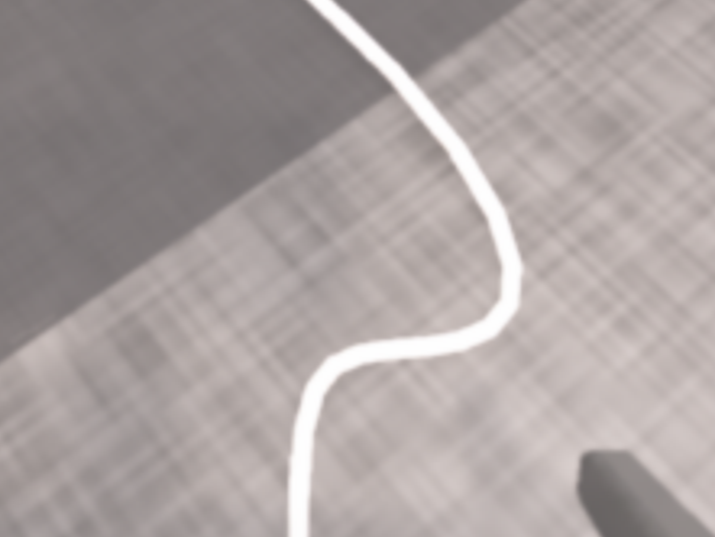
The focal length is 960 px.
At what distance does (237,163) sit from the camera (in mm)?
230

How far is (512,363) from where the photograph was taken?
218 mm

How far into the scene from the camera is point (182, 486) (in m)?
0.198

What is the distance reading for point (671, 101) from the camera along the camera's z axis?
9.89 inches

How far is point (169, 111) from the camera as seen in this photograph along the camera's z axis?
0.233 m

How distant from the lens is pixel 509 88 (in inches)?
9.74

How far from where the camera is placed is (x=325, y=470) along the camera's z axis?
0.203 metres

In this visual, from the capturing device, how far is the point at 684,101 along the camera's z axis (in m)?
0.252
